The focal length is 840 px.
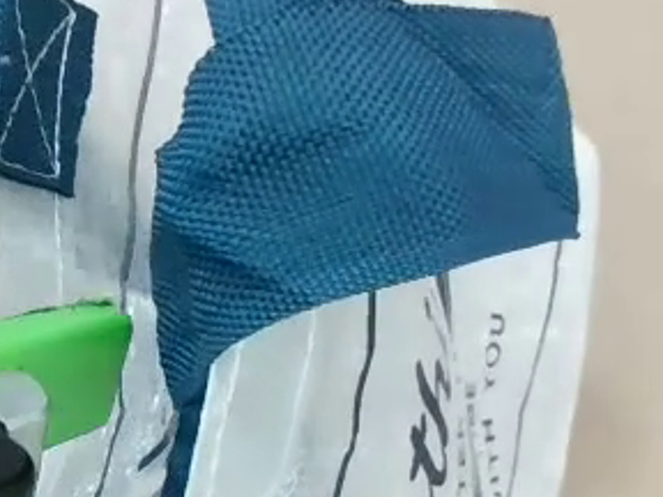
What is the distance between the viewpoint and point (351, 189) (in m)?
0.10

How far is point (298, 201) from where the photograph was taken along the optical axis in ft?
0.33

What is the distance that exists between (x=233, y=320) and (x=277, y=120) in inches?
0.97

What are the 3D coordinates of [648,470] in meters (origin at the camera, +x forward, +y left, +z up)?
(0.341, -0.141, -0.093)

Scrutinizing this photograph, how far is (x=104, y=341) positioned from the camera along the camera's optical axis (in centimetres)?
12.2

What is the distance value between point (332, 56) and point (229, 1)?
17mm

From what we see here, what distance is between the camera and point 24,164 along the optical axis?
0.12m

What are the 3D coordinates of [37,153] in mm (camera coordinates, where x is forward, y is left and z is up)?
(127, 46, 16)

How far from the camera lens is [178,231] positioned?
0.10m

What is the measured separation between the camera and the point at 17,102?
0.12 meters

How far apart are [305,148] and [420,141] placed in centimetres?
1.5

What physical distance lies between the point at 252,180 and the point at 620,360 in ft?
0.95

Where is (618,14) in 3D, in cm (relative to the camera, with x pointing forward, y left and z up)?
(37.0, -13.6, 11.1)

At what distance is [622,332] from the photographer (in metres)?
0.35

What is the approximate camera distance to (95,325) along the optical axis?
0.12m

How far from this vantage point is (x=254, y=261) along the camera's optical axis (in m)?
0.10
